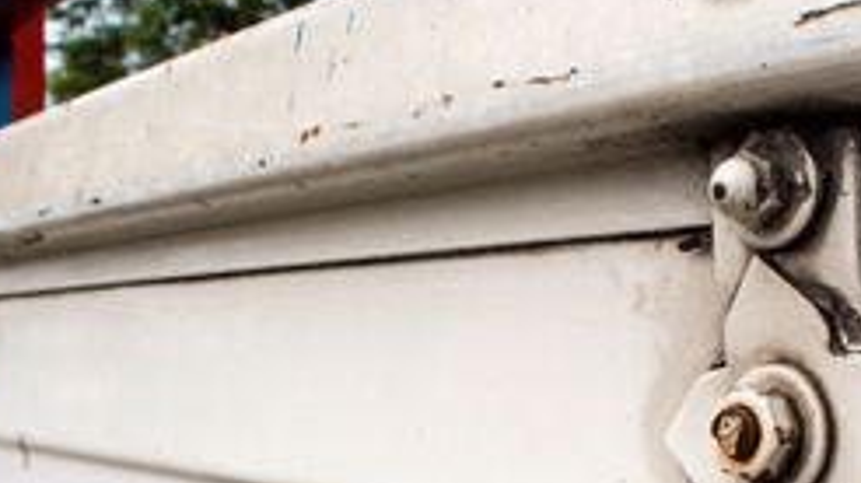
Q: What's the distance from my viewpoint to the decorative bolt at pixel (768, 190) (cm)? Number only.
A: 33.3
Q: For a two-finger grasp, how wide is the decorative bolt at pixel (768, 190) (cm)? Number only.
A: 2.4
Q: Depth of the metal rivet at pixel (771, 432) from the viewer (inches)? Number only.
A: 13.1
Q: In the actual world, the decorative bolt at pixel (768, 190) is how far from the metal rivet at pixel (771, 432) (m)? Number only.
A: 0.048
